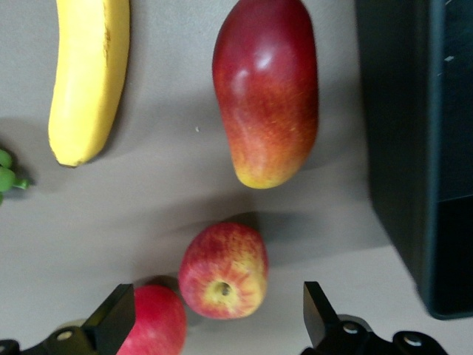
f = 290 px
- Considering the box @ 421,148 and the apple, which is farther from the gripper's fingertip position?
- the box
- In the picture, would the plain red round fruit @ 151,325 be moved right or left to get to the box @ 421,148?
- right
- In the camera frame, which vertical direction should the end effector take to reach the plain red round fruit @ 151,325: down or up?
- down
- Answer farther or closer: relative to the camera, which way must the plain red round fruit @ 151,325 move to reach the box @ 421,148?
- closer
